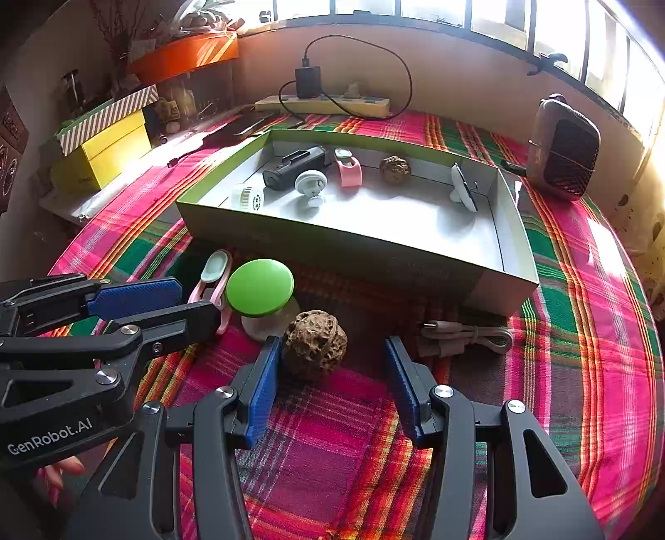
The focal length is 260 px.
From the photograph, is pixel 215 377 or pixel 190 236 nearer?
pixel 215 377

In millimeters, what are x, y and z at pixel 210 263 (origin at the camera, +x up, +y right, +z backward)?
(9, -70, -138)

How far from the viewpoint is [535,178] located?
0.24 m

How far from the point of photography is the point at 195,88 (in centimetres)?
38.3

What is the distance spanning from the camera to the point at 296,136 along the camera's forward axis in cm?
23.9

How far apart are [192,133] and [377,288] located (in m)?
0.50

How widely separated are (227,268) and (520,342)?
18.2cm

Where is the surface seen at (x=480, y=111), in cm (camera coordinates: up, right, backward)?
(34.7, 31.2, -37.7)

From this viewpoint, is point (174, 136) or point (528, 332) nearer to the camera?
point (528, 332)

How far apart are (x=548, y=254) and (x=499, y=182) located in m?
0.08

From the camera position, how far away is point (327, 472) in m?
0.09

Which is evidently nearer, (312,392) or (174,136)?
(312,392)

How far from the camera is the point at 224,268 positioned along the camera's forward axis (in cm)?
13.5

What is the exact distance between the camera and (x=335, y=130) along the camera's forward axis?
1.035 feet

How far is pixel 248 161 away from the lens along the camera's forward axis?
22.4cm

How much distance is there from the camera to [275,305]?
0.11 metres

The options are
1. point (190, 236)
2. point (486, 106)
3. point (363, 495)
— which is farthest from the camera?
point (486, 106)

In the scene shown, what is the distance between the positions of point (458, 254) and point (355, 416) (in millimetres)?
129

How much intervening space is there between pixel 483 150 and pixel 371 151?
0.766 ft

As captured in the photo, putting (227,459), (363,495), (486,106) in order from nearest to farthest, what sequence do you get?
(227,459), (363,495), (486,106)

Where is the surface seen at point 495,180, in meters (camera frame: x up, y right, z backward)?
(0.093, 0.157, -0.193)

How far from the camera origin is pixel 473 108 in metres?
0.38

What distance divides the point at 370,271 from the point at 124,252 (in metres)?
0.22
